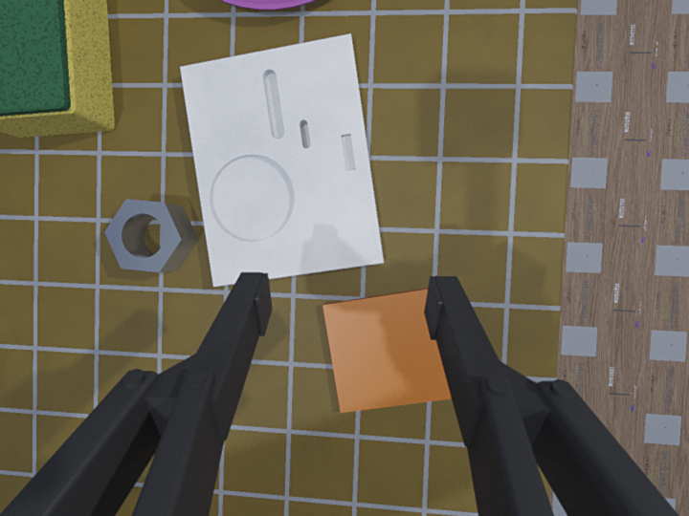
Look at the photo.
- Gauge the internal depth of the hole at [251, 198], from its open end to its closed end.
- 0.4 cm
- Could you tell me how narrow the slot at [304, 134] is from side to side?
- 0.5 cm
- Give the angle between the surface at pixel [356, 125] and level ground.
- 0°
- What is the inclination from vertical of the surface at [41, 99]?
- 90°
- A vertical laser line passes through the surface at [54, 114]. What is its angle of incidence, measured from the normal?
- 90°
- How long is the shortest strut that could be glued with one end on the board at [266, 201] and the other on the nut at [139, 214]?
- 0.9 cm
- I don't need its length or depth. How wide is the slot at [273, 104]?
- 0.8 cm
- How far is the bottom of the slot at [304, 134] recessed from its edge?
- 0.8 cm
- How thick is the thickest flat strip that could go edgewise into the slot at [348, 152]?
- 0.6 cm
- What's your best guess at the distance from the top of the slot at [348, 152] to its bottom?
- 0.4 cm
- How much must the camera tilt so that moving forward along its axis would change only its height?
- 5°
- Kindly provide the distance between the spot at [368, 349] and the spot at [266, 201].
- 10.3 cm
